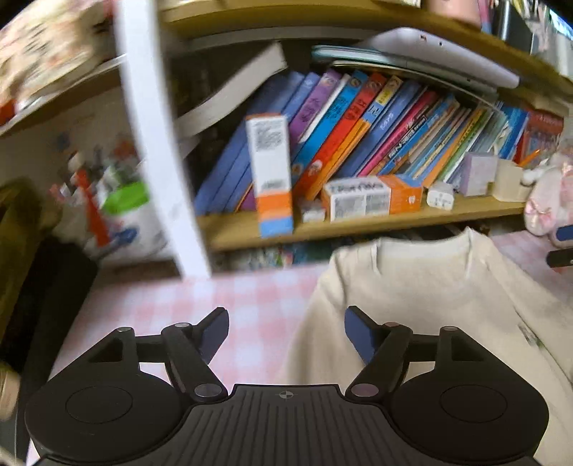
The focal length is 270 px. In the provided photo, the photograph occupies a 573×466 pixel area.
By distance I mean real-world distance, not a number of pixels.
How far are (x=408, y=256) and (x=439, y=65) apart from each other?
0.841 feet

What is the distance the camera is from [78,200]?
0.400 metres

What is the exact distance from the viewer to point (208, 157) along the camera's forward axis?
1.148ft

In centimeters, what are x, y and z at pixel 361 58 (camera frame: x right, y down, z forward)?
(9.0, -22.9, 25.7)

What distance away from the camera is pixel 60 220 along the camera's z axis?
1.123 ft

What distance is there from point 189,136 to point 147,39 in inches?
5.00

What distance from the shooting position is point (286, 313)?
273mm

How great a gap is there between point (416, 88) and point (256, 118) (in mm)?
250

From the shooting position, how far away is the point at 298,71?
299mm

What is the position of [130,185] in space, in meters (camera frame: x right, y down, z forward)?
(-0.268, -0.105, 0.391)

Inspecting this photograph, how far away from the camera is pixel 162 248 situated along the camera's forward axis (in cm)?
38.9

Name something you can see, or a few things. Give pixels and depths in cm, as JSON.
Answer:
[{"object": "pink-checked worktop", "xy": [200, 304], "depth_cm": 29.5}, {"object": "shelf", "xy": [358, 224], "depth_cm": 34.2}, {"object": "leaning books", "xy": [358, 122], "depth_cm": 33.5}]

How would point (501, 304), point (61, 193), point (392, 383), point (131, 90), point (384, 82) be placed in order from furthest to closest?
point (61, 193)
point (384, 82)
point (501, 304)
point (131, 90)
point (392, 383)

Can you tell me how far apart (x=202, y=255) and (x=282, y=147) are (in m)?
0.161

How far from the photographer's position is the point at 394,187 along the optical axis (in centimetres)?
34.0

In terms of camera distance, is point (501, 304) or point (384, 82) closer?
point (501, 304)

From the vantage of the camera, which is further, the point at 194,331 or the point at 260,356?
the point at 260,356

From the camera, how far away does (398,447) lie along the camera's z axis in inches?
1.53
